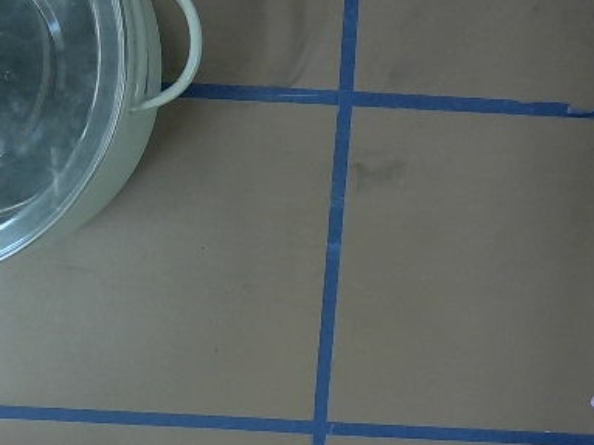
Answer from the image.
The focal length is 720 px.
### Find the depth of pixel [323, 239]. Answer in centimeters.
Approx. 50.6 cm.

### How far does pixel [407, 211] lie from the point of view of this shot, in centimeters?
Approx. 50.7 cm.

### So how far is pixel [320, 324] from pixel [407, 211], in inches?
Approx. 4.0 in.

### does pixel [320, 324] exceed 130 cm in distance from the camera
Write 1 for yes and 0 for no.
0

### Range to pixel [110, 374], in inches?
Approx. 20.2 in.

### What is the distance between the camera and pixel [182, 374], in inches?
Approx. 20.3 in.

